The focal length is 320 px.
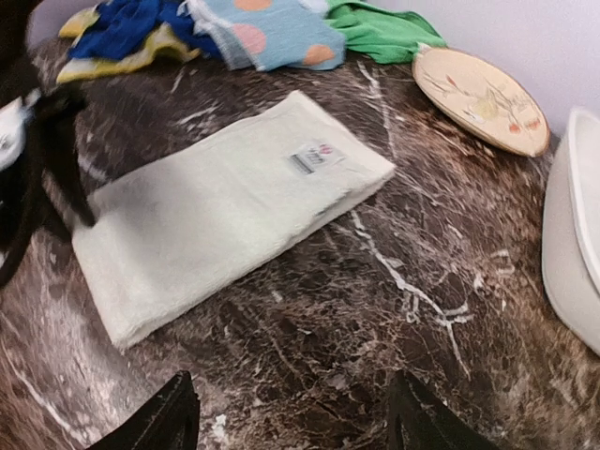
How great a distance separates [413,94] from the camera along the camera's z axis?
1.116 feet

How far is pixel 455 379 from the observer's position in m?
0.19

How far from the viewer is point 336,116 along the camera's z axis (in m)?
0.30

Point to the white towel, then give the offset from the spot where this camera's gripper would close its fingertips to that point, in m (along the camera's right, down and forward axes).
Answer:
[226, 212], offset (-0.046, -0.061, 0.130)

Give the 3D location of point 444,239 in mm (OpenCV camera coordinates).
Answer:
(126, 11, 243)

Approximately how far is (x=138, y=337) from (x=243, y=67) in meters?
0.30

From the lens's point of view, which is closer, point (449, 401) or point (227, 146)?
point (449, 401)

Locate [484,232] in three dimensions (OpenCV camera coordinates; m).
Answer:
(0.171, 0.006, 0.250)

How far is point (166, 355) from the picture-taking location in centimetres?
18.4

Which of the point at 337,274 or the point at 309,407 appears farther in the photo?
the point at 337,274

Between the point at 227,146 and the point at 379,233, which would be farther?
the point at 227,146

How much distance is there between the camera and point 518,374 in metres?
0.19

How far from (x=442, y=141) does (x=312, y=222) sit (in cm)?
18.6

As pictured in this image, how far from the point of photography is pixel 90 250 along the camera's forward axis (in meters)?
0.20

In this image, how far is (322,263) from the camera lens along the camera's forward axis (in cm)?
22.5

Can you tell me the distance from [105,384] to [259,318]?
11.5 cm

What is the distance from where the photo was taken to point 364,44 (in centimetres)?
35.9

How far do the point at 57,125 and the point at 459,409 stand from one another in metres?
0.32
